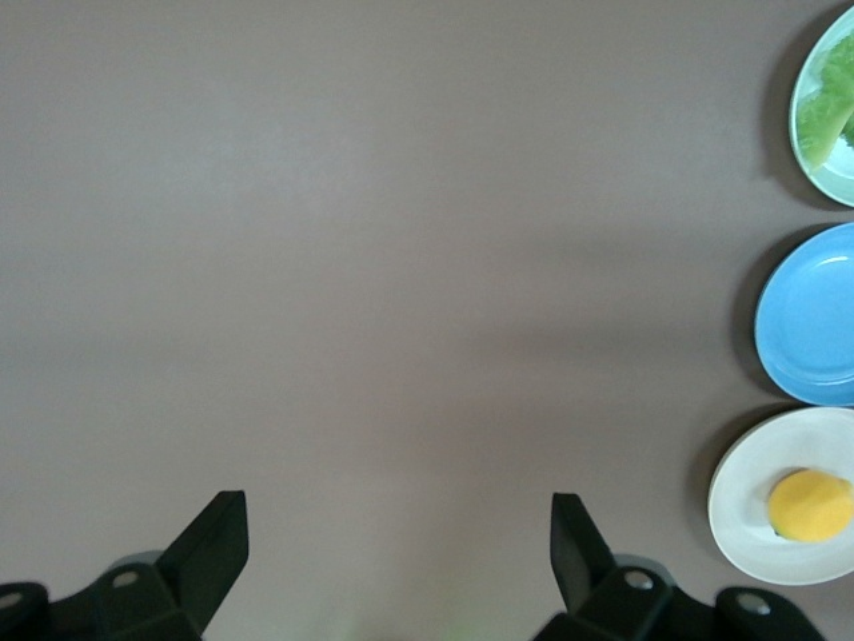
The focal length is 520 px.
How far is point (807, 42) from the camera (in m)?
0.494
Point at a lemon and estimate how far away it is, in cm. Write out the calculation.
Location: (810, 504)
Endpoints: (810, 469), (810, 541)
Size in pixels = 541 - 469 = 72 px
True size ≈ 7.7 cm
Depth = focal length * true size / size in pixels = 520 * 7.7 / 72 = 55.6 cm
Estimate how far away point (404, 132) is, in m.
0.515
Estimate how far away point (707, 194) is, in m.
0.528
